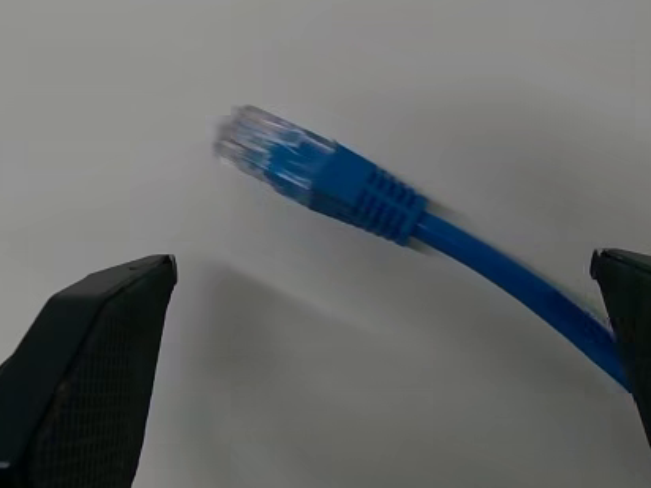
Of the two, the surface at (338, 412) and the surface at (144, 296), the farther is the surface at (338, 412).
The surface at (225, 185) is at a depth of 5.0 inches.
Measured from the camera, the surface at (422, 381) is 4.6 inches away.
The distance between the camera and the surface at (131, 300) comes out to 3.2 inches.
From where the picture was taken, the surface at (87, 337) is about 2.7 inches away.
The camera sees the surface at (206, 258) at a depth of 4.8 inches.
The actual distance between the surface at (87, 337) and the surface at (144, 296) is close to 0.8 inches.
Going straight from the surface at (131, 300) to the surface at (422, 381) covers 2.3 inches.
